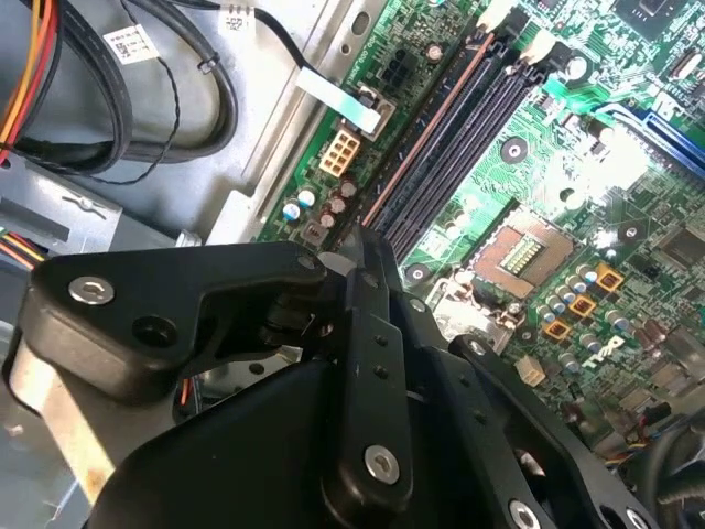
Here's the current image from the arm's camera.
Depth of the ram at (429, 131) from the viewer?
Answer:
6.2 inches.
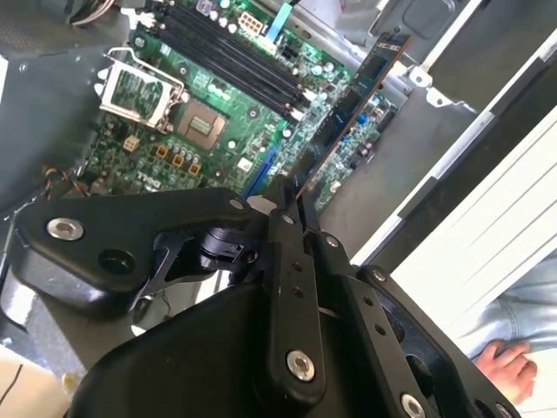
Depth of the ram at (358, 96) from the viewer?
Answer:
5.7 inches.
